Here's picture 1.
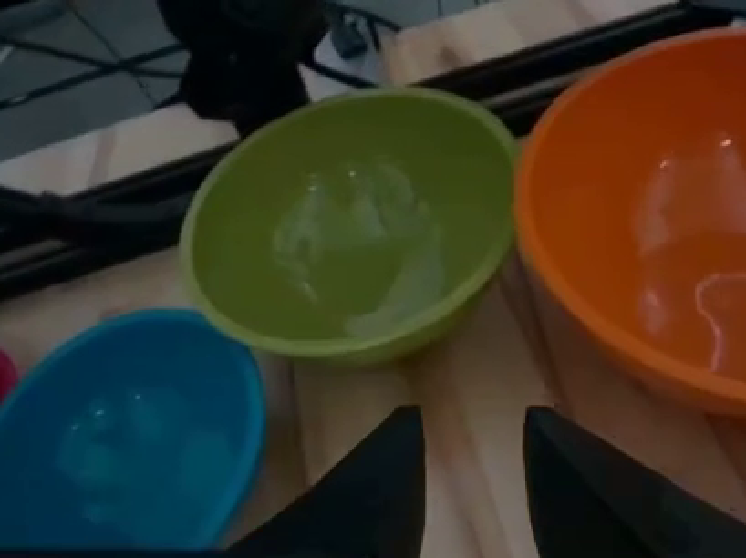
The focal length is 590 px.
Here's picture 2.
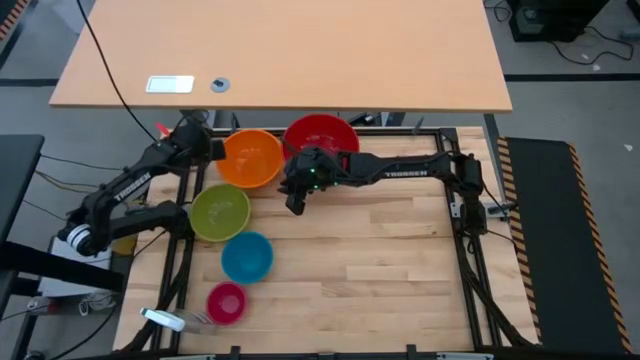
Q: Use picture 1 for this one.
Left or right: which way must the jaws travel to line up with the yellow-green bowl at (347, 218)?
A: Left.
